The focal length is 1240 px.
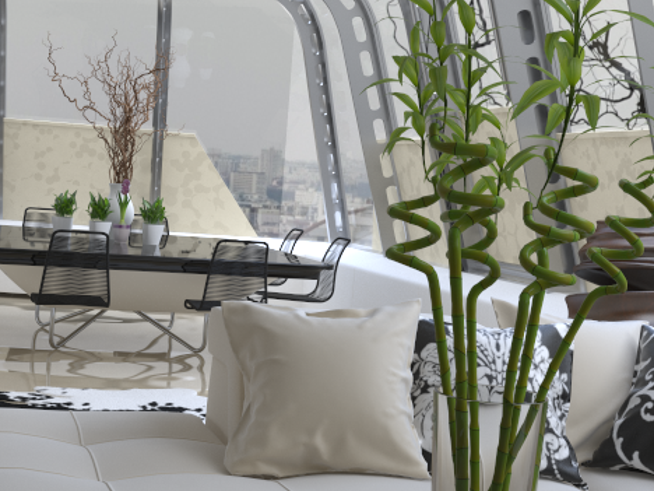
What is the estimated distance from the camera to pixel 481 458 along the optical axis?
2.08m

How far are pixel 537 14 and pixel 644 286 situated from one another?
250cm

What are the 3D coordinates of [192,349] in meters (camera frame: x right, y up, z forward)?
(-0.99, -0.76, 9.19)

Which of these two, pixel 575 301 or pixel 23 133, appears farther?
pixel 23 133

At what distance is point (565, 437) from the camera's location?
3686mm

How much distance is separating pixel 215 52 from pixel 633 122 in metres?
5.97

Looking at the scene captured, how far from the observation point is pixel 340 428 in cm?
346

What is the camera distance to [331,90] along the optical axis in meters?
12.1

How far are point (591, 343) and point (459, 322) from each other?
1.96 meters

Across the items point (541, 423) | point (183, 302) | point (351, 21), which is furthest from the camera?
point (351, 21)

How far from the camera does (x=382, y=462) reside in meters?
3.47

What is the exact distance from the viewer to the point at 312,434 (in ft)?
11.3

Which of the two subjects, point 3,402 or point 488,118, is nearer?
point 488,118

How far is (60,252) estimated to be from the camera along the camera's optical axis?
756 centimetres

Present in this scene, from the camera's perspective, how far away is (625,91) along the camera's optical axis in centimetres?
696

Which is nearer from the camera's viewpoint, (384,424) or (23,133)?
(384,424)

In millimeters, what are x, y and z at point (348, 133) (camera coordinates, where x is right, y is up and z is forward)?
(211, 1078, 11910)

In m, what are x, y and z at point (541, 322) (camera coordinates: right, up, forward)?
(0.69, -0.25, 3.96)

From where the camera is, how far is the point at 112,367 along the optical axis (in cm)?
826

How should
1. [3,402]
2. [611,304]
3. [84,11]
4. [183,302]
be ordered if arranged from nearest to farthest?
[611,304], [3,402], [183,302], [84,11]

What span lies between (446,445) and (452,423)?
0.04m

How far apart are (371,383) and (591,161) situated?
423cm

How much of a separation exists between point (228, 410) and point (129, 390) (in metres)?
3.50
